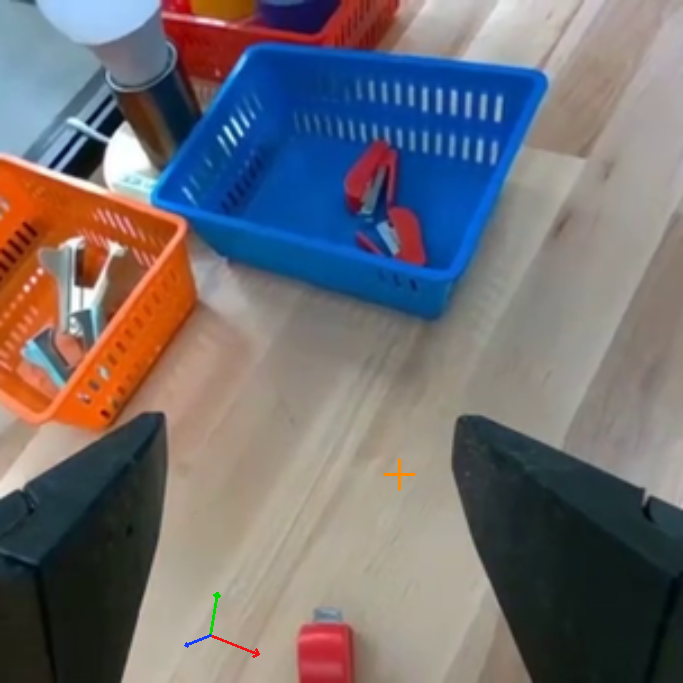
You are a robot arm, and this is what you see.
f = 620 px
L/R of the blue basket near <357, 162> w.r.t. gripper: Right
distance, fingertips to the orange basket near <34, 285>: 30.1 centimetres
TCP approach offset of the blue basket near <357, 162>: 24.4 centimetres
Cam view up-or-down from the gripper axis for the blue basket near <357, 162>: Up
